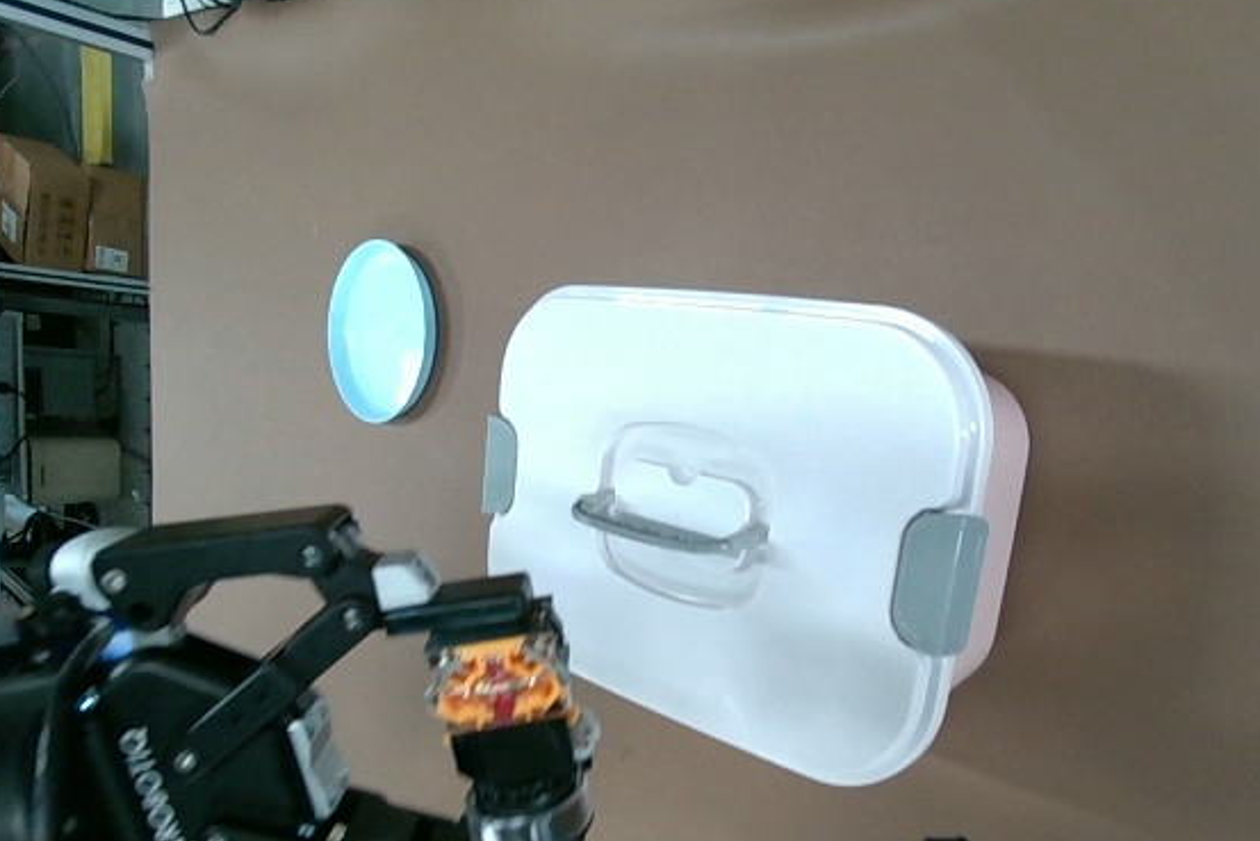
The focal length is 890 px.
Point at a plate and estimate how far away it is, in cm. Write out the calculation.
Pixel: (383, 308)
Edges: (382, 240), (382, 422)
Apparent span = 422 - 240 = 182 px
Real span ~ 18.5 cm
Depth = focal length * real span / apparent span = 890 * 18.5 / 182 = 90.5 cm
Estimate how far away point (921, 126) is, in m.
0.546
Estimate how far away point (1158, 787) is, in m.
0.491
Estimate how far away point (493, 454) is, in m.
0.575
